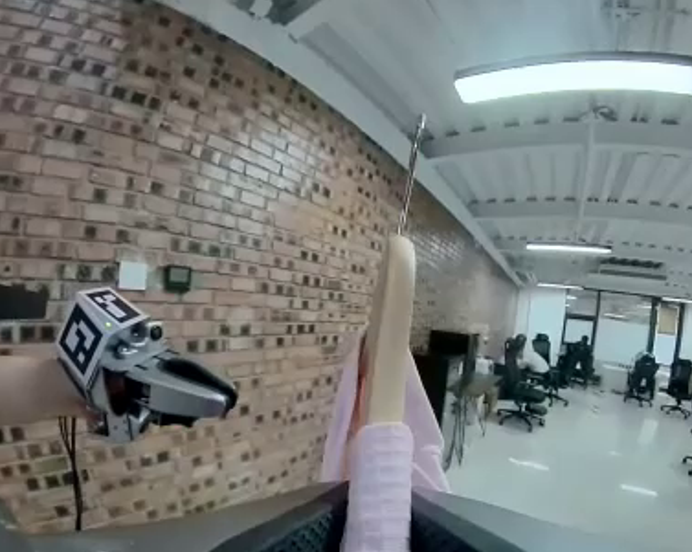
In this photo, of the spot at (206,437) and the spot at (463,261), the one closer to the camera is the spot at (206,437).
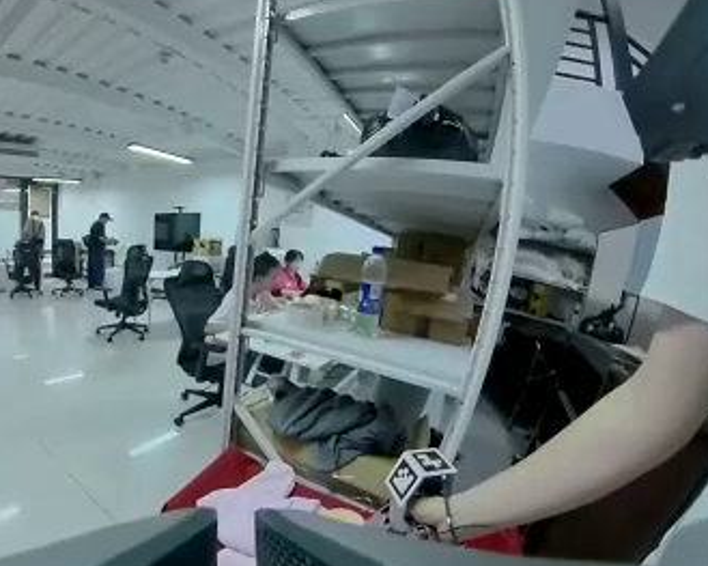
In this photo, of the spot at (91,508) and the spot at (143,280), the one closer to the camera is the spot at (91,508).
